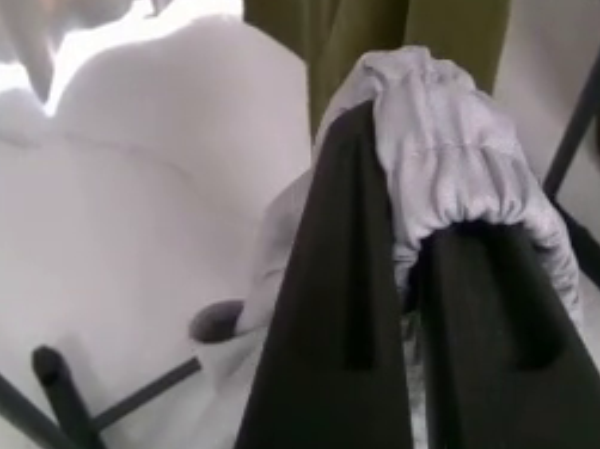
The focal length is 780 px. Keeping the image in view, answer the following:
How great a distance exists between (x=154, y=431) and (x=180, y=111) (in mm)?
523

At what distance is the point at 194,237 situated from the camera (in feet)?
3.867

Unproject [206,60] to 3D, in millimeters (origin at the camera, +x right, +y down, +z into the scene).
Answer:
(-163, -288, 1355)

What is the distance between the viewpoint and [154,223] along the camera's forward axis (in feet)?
3.916

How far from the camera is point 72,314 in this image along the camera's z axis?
1125 mm

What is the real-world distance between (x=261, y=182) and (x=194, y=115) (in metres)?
0.178

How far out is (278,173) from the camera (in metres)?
1.222

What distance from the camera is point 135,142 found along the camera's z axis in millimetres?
1270

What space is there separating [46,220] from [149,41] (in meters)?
0.387

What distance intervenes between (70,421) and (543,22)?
101.0cm

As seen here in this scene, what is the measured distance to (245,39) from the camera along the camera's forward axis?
1.363m

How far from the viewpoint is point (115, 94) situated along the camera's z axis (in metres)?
1.325

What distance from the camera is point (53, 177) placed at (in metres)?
1.241

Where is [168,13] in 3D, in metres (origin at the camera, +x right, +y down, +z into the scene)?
(-0.239, -0.386, 1.397)

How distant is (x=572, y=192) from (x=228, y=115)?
565 millimetres

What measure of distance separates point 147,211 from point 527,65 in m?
0.683

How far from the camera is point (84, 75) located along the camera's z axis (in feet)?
4.419

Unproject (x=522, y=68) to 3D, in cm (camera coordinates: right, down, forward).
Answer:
(38.3, -26.9, 131.0)
